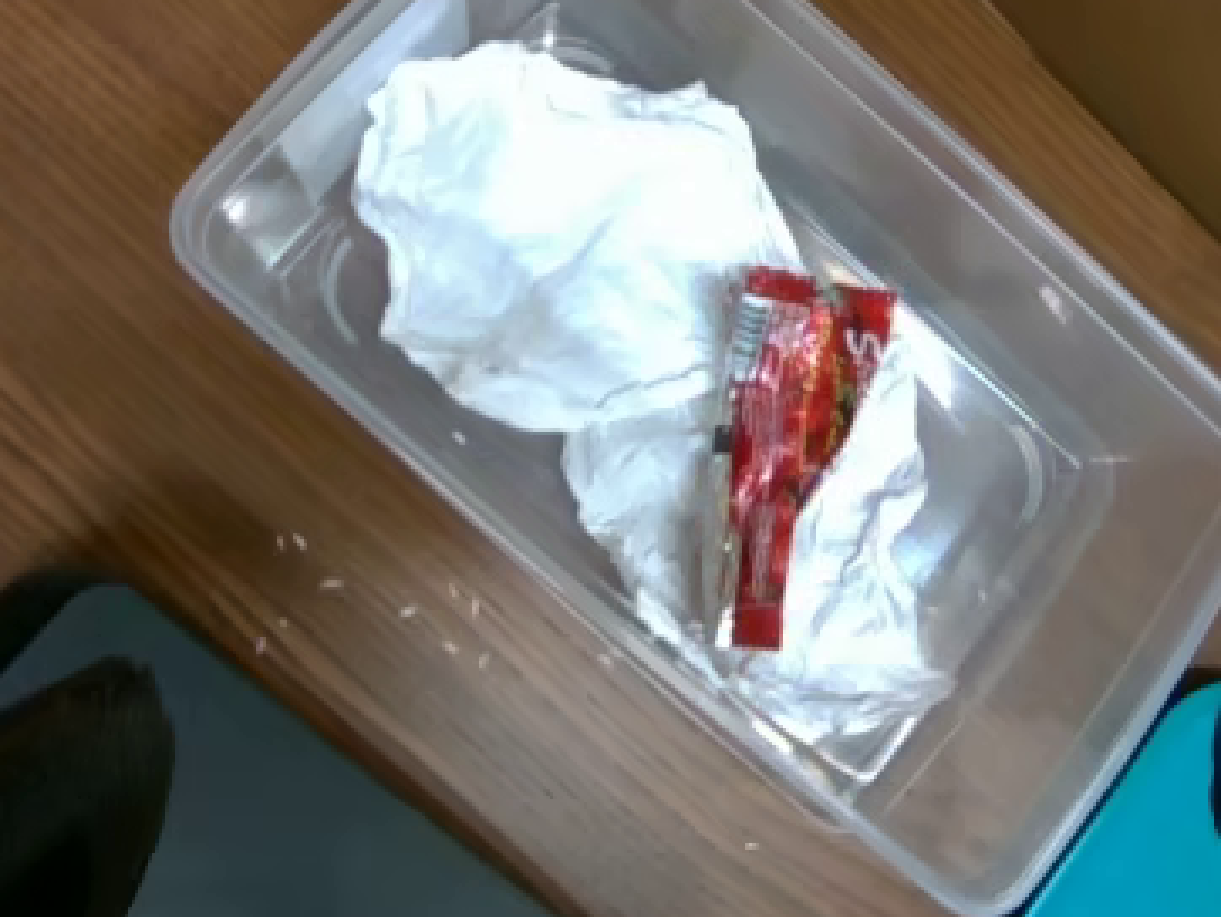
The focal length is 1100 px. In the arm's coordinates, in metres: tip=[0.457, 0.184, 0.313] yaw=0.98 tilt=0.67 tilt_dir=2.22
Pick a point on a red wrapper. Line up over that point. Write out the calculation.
Red wrapper: at (811, 328)
Going straight down, the gripper lands at: (477, 564)
Gap right in the picture ≈ 0.113 m
Gap up in the picture ≈ 0.086 m
Picture right, in the arm's axes = (cos(yaw), sin(yaw)) = (cos(0.98), sin(0.98)) = (0.557, 0.830)
Picture up, in the arm's axes = (-sin(yaw), cos(yaw)) = (-0.830, 0.557)
Move = gap right · picture right + gap up · picture up = 0.113 · (0.557, 0.830) + 0.086 · (-0.830, 0.557) = (-0.008, 0.142) m
Goal = tip + move = (0.457, 0.184) + (-0.008, 0.142) = (0.449, 0.326) m
Distance to move = √((-0.008)² + 0.142²) = 0.142 m
Lined up before the move (within 0.02 m)? 0.142 ≥ 0.02, so no
